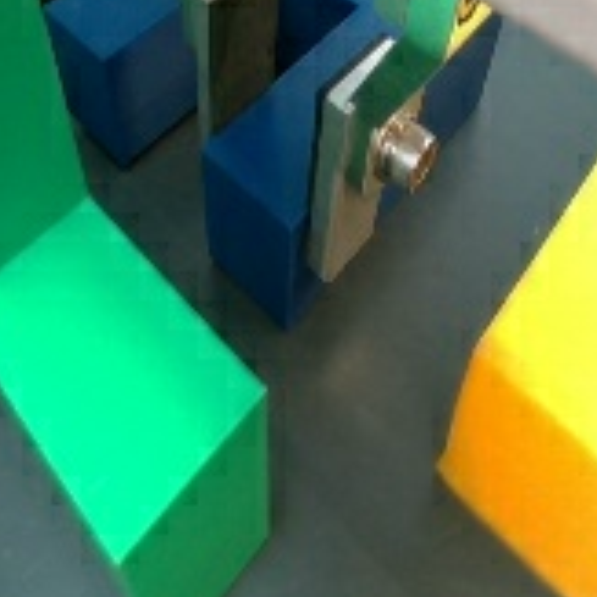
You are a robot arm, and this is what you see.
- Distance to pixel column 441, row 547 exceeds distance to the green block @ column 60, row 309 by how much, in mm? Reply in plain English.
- Pixel column 441, row 547 sits deeper in the scene than the green block @ column 60, row 309, by 29 millimetres.
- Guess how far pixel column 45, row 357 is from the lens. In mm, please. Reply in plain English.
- The range from the camera to pixel column 45, row 357 is 93 millimetres.
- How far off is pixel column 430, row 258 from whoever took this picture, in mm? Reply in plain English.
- Along the camera's viewing axis, pixel column 430, row 258 is 167 millimetres out.
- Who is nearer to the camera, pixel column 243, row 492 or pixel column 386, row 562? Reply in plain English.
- Of pixel column 243, row 492 and pixel column 386, row 562, nearest the camera position is pixel column 243, row 492.
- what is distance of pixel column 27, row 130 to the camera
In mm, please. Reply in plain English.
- From the viewpoint of this photo, pixel column 27, row 130 is 95 millimetres away.
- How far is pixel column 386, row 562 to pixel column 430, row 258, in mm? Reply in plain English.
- A straight line from pixel column 386, row 562 to pixel column 430, row 258 would be 69 millimetres long.
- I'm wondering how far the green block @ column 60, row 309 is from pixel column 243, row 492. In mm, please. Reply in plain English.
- The distance of pixel column 243, row 492 from the green block @ column 60, row 309 is about 40 millimetres.
